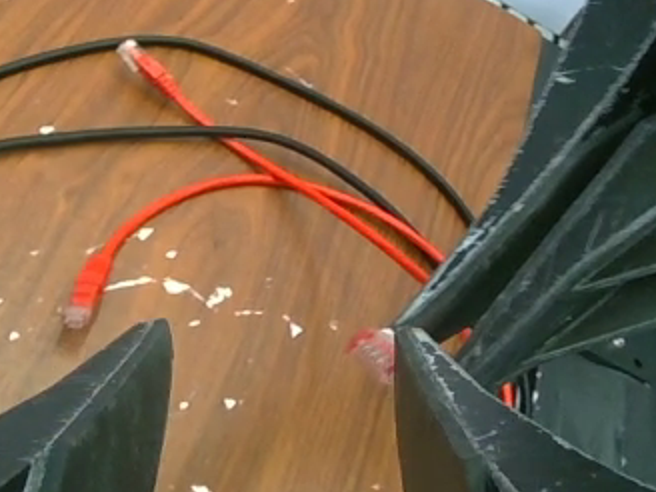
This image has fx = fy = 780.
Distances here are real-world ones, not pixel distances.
- How far is the spot at pixel (x=575, y=179) from the spot at pixel (x=535, y=373)?
- roughly 32.2 cm
- How far is the spot at pixel (x=163, y=129) from the spot at pixel (x=485, y=399)?
- roughly 38.8 cm
- How far is the spot at pixel (x=609, y=99) from the spot at pixel (x=545, y=165)?
- roughly 1.9 cm
- From the camera, how far is the spot at pixel (x=485, y=399)?
- roughly 10.4 cm
- how about the spot at pixel (x=215, y=449), is it farther than 70 cm from the camera
Answer yes or no.
- no
